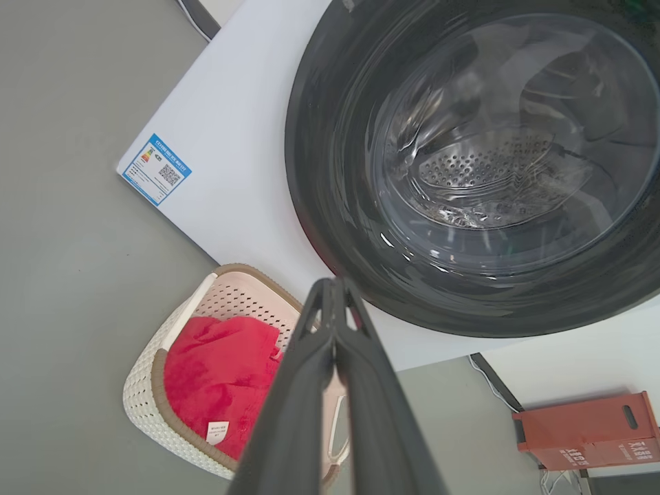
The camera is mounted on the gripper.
Is the distance from the camera to the surface at (x=73, y=403) greater than the distance to the surface at (x=621, y=297)?
no
Determine the distance from the surface at (x=513, y=55) to the surface at (x=498, y=165). (in meters)
About 0.135 meters.
Report the depth value at the surface at (x=16, y=271). (in meters)
Maybe 0.377 meters.
The surface at (x=137, y=305): less than 0.2 meters from camera?
no
Estimate the real-world distance between the surface at (x=621, y=297) and the surface at (x=16, y=271). (in meters)
Around 0.752 meters, point to point.
Compute the depth of the surface at (x=513, y=55) in camera coordinates. (in meters)
0.367 meters, roughly.
